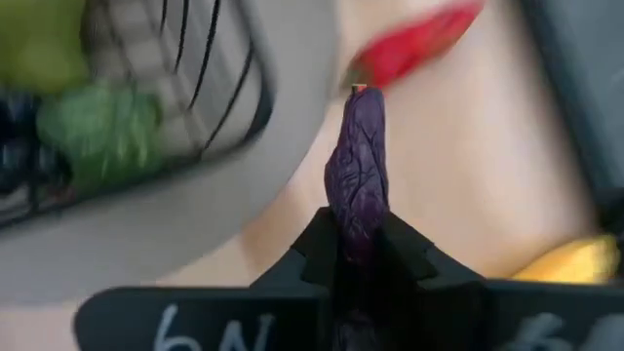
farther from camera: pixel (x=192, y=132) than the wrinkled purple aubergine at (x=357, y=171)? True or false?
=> True.
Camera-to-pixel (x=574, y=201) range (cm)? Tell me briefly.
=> Around 29.1cm.
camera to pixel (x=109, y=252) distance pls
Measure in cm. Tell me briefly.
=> Roughly 19.4cm from the viewpoint.
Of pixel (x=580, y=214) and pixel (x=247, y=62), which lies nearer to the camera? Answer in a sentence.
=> Pixel (x=247, y=62) is nearer.
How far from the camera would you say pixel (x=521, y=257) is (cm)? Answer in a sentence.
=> Its depth is about 27.1cm.
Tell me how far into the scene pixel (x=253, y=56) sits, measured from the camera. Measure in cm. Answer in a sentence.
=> It's about 22.7cm away.
